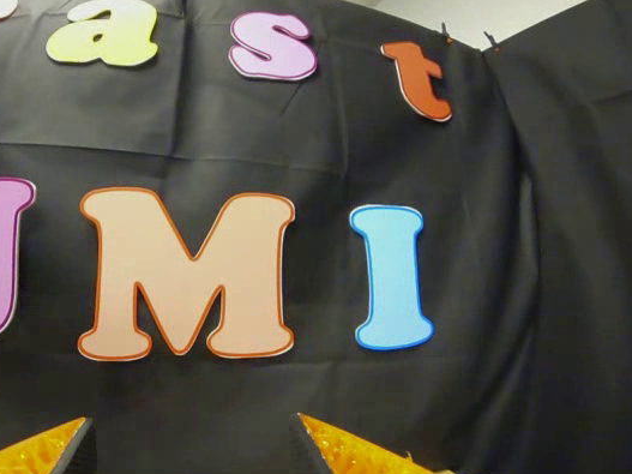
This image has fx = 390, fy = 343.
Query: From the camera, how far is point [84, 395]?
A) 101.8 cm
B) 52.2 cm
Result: B
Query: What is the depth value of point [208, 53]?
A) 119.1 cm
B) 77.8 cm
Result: B
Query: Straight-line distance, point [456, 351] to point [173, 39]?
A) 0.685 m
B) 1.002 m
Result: B
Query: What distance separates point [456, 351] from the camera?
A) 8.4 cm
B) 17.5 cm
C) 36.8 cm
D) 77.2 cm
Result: D
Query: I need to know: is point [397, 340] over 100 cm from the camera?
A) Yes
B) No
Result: B
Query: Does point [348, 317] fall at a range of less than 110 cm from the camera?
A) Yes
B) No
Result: A
